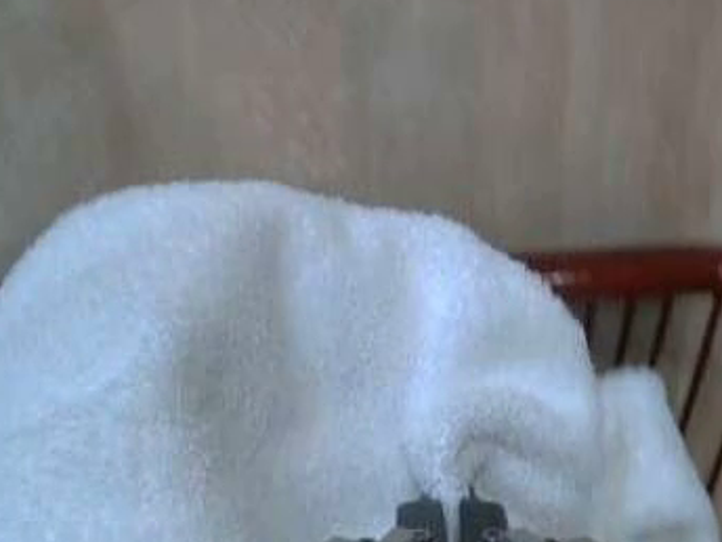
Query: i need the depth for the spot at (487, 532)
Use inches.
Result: ~6.7 in
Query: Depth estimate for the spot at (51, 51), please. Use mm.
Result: ~231 mm
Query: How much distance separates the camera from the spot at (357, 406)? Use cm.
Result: ~19.9 cm
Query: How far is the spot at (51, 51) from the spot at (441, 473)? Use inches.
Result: ~6.4 in
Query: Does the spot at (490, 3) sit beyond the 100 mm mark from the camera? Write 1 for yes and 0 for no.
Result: 1
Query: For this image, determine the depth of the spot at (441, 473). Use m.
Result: ~0.186 m
